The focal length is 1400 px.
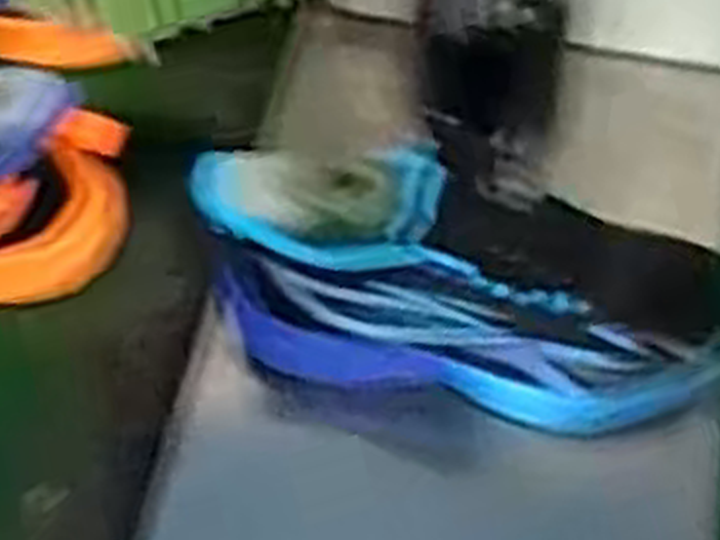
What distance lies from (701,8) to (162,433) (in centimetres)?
33.7

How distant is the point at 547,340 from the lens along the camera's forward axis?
0.600 metres

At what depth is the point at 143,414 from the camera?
0.666 metres

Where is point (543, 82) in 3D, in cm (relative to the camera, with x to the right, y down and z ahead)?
(8.7, -8.9, 65.8)

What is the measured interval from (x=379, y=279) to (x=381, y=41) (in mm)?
213

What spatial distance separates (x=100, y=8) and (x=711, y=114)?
0.323m

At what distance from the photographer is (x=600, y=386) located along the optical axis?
61.3cm

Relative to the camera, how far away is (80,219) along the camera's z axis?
68.0cm

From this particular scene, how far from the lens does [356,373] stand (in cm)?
63.4

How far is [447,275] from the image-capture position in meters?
0.578

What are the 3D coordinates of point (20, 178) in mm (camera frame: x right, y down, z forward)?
(-154, -42, 653)

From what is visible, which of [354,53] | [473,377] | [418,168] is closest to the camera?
[418,168]

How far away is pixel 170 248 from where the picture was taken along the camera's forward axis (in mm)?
712

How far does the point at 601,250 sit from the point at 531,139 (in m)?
0.083

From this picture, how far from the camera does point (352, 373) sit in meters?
0.635

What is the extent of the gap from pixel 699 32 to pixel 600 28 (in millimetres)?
51

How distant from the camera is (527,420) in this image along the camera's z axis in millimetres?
628

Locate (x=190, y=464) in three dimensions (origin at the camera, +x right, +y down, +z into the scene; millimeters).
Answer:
(-76, 88, 641)

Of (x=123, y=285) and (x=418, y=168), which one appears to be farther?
(x=123, y=285)

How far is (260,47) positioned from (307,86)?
0.033m

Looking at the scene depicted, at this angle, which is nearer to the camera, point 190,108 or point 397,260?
point 397,260

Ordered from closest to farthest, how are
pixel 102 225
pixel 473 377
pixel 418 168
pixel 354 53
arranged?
1. pixel 418 168
2. pixel 473 377
3. pixel 102 225
4. pixel 354 53
